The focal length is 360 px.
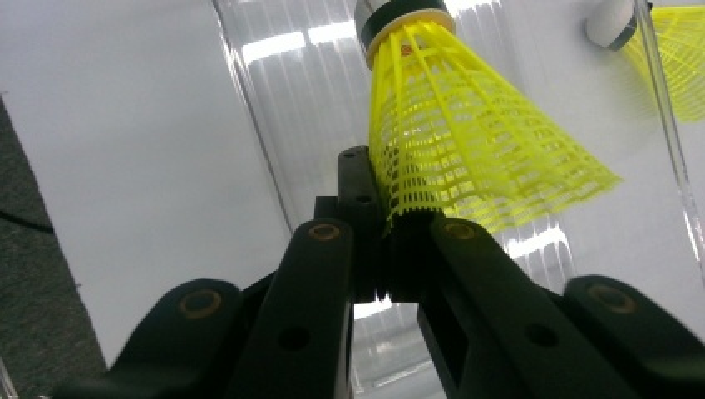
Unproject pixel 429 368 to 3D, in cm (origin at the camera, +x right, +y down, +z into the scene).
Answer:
(4.5, 9.7, 20.5)

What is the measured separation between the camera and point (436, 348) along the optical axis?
0.08 metres

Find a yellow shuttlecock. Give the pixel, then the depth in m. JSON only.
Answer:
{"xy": [464, 142], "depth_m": 0.092}

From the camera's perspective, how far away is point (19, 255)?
76.6 cm

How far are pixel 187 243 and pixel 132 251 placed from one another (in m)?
0.03

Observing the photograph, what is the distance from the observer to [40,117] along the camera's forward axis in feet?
0.56

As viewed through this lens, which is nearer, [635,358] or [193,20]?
[635,358]

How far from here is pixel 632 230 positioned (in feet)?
0.74

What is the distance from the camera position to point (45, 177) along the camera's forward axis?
0.17 metres

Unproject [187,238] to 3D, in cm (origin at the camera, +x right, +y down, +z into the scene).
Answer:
(-8.3, 2.0, 18.3)

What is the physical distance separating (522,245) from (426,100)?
0.15m

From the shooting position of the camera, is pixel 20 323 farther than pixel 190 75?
Yes

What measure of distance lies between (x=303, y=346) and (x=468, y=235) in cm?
4.4

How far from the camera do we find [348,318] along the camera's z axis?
60 mm

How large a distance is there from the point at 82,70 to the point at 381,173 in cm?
16.6

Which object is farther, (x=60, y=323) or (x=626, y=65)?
(x=60, y=323)

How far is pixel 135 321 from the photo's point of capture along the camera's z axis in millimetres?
182

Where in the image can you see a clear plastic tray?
(283, 100)

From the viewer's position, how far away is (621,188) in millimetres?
222
